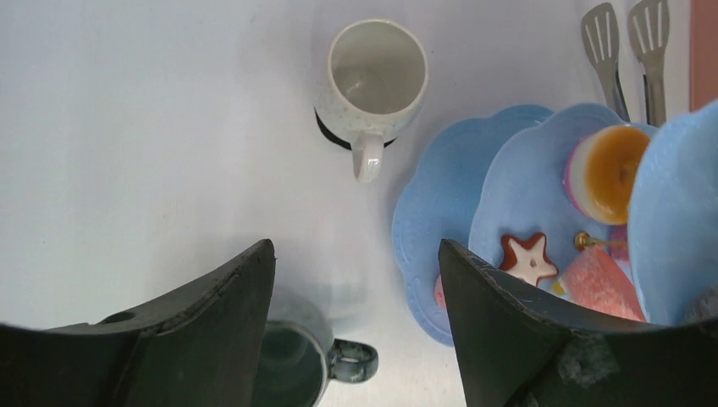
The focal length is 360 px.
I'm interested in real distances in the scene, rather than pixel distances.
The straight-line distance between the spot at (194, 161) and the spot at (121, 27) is 13.5 centimetres.
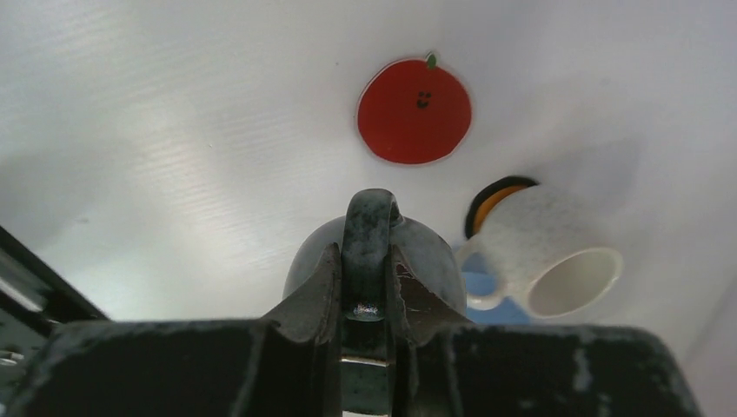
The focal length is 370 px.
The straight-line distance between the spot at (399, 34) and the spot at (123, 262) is 27.2 centimetres.
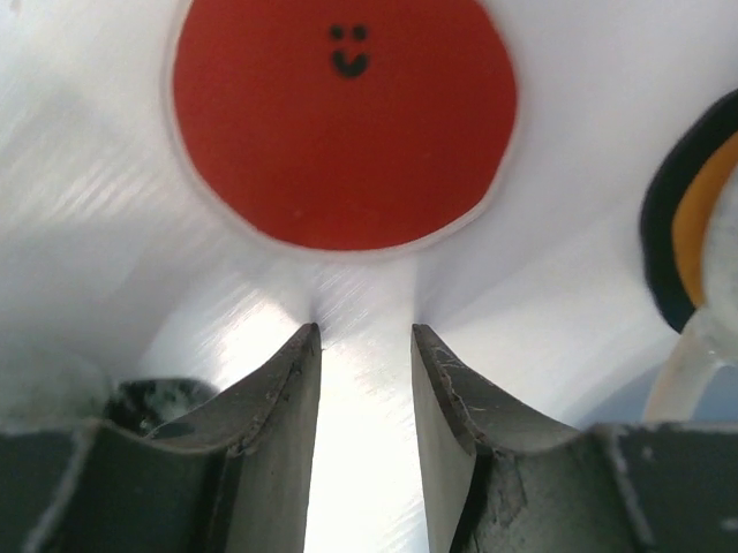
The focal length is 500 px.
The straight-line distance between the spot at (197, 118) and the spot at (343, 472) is 12.6 centimetres.
